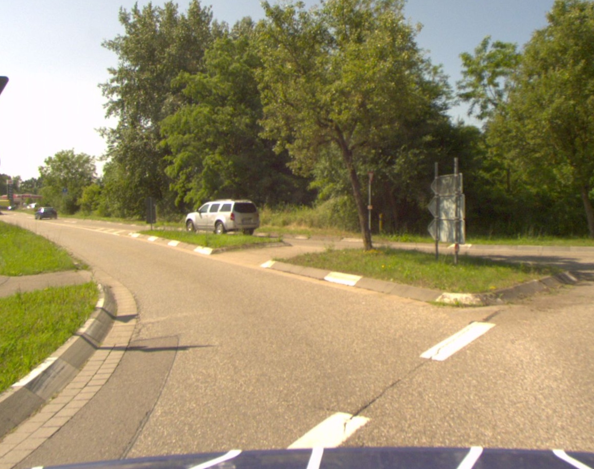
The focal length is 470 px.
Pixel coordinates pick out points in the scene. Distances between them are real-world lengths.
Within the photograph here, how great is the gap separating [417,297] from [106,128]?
124 ft

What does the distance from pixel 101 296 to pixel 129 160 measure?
1359 inches

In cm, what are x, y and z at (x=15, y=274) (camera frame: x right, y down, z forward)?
(-755, 105, 1308)

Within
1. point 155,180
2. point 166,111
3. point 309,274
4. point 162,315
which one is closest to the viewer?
point 162,315

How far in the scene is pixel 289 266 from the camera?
11.4m

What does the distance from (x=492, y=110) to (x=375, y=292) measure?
18.1 m

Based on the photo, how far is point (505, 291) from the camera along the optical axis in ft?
25.2

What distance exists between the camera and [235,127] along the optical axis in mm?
31846

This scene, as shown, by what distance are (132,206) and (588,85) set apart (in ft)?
134

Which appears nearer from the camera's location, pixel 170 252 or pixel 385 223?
pixel 170 252

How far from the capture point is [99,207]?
6152 centimetres

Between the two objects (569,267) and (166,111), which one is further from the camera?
(166,111)

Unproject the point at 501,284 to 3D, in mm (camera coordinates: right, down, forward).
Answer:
(3592, 879, 8126)

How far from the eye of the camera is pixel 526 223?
2090cm

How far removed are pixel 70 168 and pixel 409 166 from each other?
66.3m

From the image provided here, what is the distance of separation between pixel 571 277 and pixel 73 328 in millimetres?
9579

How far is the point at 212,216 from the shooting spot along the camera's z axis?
23.5 metres

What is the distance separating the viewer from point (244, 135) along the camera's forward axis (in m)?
33.7

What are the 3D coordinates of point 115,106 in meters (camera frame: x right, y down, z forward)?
(-16.56, -11.73, 43.31)

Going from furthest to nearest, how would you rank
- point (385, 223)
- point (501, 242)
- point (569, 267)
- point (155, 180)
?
1. point (155, 180)
2. point (385, 223)
3. point (501, 242)
4. point (569, 267)

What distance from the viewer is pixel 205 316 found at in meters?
7.49

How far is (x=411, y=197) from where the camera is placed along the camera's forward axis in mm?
24376

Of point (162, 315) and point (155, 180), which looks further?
point (155, 180)
